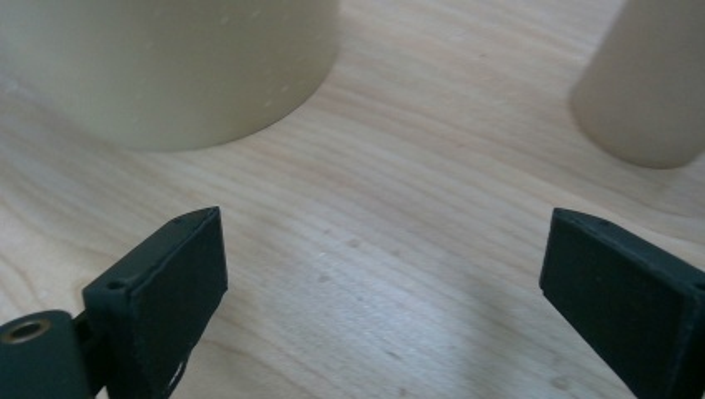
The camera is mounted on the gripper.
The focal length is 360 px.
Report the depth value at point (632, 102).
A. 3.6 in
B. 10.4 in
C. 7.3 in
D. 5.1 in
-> D.
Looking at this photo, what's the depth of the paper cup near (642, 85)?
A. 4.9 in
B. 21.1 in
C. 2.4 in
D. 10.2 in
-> A.
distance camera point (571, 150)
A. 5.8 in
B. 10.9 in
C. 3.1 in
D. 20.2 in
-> A.
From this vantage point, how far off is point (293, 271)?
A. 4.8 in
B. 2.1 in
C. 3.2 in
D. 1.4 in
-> A.
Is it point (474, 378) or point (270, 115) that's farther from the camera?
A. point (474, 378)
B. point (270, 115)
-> B.
